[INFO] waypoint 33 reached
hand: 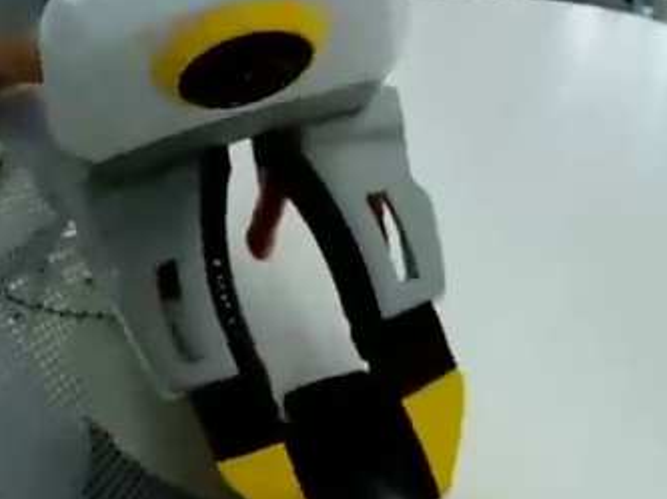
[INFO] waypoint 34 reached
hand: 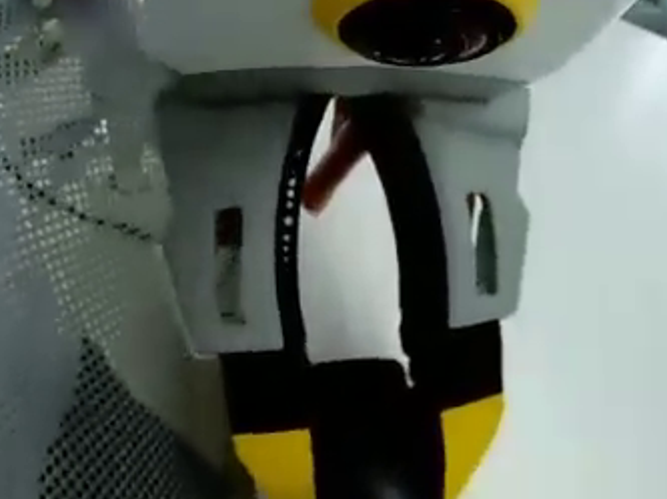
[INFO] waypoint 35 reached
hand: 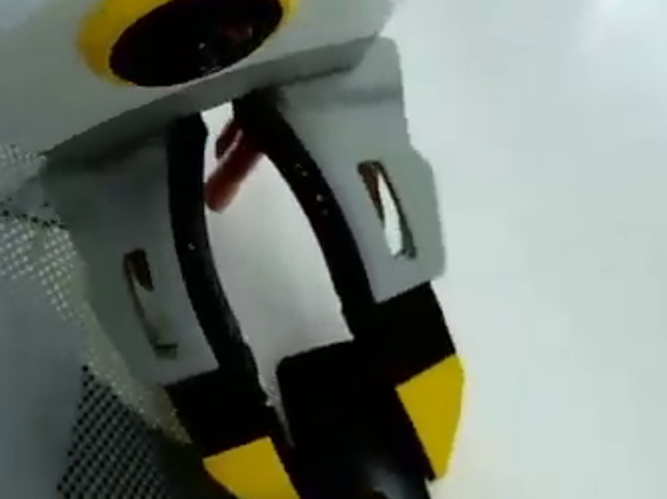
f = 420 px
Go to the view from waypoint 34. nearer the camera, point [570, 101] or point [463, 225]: point [463, 225]
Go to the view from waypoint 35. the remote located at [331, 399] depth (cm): 13
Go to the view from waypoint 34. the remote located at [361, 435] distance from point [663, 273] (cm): 21
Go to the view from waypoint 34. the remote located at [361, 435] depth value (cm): 12
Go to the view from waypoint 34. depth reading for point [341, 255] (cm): 19
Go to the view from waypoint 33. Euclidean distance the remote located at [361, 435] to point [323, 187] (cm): 8
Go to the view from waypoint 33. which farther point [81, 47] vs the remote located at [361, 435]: remote located at [361, 435]
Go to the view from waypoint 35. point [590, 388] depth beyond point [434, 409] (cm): 3
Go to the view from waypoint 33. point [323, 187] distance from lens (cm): 11
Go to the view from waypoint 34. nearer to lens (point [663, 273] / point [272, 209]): point [272, 209]
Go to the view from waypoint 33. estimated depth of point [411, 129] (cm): 30
